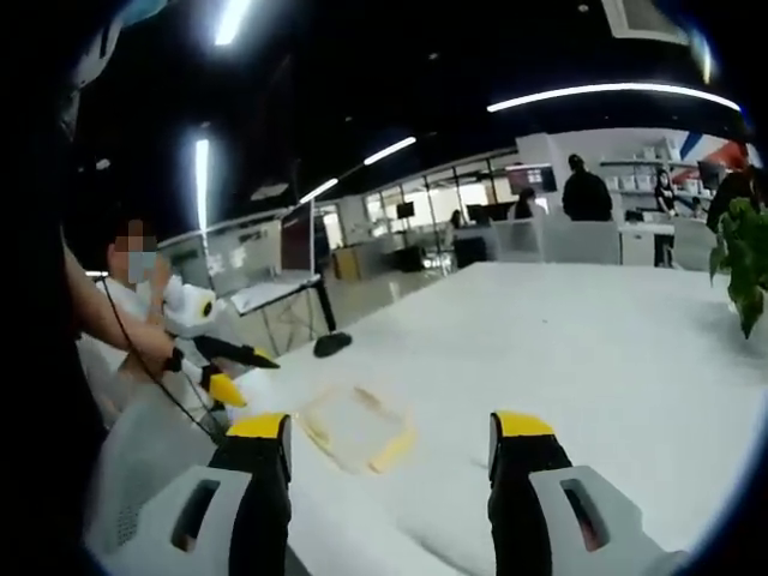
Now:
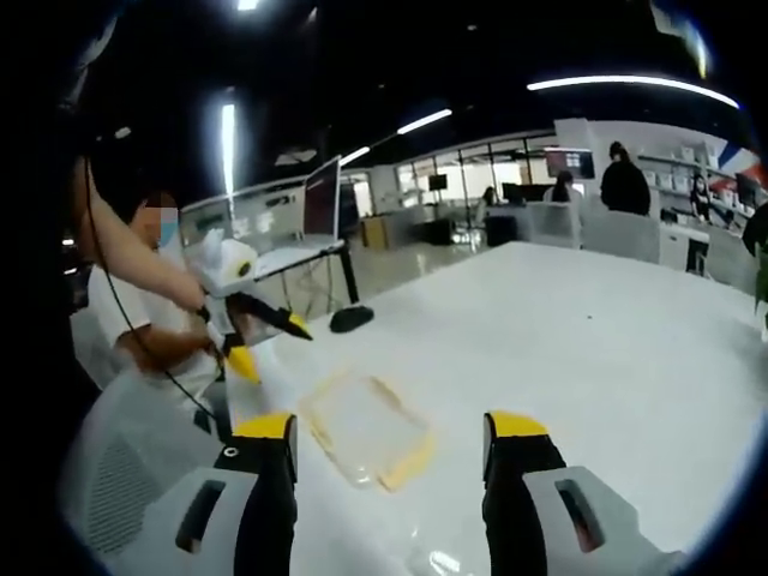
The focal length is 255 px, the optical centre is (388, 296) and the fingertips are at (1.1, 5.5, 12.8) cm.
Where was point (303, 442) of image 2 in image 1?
[296, 439]
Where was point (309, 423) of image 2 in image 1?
[305, 426]
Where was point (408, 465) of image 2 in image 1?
[393, 452]
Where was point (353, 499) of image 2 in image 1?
[349, 483]
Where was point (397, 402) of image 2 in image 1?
[380, 406]
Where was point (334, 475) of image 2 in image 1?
[331, 466]
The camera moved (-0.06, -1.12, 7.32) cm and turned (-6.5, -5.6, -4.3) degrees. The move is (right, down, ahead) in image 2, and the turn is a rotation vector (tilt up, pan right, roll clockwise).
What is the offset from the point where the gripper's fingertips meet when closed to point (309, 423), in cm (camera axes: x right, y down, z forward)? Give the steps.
In image 1: (305, 426)
Lens distortion: too large to triangulate
Depth by eye ~ 29.0 cm
Right of the camera ~ -10.3 cm
Down from the camera ~ 16.5 cm
From the fingertips = (right, down, depth) - fingertips = (-10.3, 16.5, 29.0) - (1.1, 5.5, 12.8) = (-11.4, 11.0, 16.2) cm
Between the fingers? no
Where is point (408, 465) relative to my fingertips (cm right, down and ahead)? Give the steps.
In image 1: (393, 452)
Lens distortion: too large to triangulate
Depth by eye ~ 21.6 cm
Right of the camera ~ 2.0 cm
Down from the camera ~ 17.1 cm
From the fingertips = (right, down, depth) - fingertips = (2.0, 17.1, 21.6) - (1.1, 5.5, 12.8) = (0.9, 11.6, 8.8) cm
Between the fingers? no
